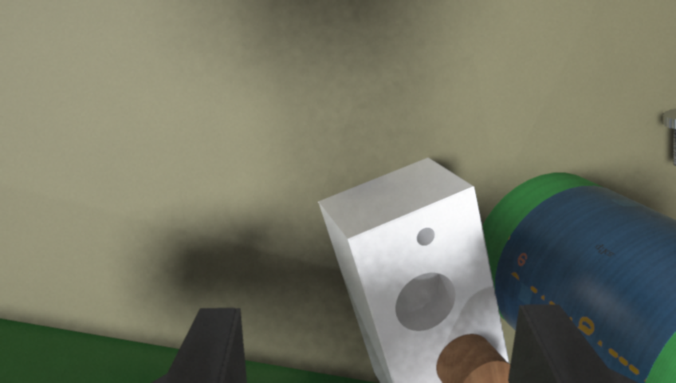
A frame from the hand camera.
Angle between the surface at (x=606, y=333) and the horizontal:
90°
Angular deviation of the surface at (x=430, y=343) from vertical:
90°
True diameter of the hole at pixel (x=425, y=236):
6 mm
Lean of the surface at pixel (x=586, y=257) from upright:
0°
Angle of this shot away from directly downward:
26°
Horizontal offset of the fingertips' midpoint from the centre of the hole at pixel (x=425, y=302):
33 mm
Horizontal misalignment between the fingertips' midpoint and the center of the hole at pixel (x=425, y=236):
28 mm
